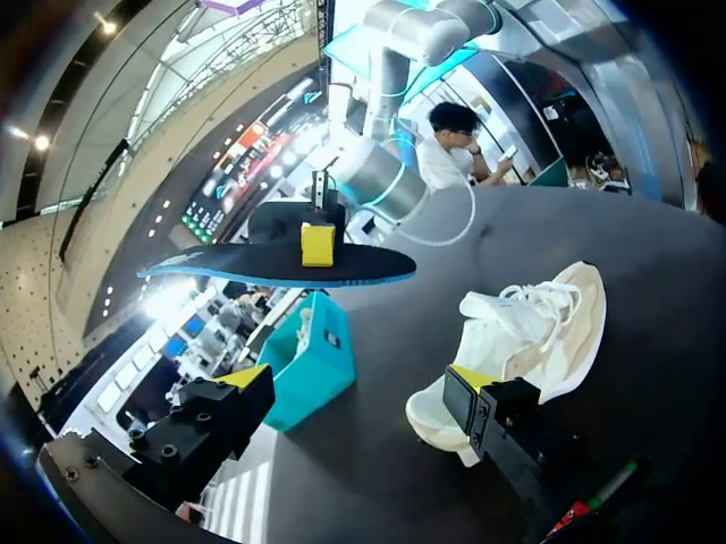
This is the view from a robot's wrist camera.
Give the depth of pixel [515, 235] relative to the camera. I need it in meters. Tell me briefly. Looks like 0.42 meters.
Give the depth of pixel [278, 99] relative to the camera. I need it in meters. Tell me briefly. Looks like 4.83 meters.
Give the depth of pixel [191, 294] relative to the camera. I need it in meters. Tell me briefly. Looks like 5.79 meters.
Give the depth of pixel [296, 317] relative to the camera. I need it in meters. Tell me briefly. Looks like 0.83 meters.
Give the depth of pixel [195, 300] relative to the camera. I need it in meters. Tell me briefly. Looks like 5.76 meters.
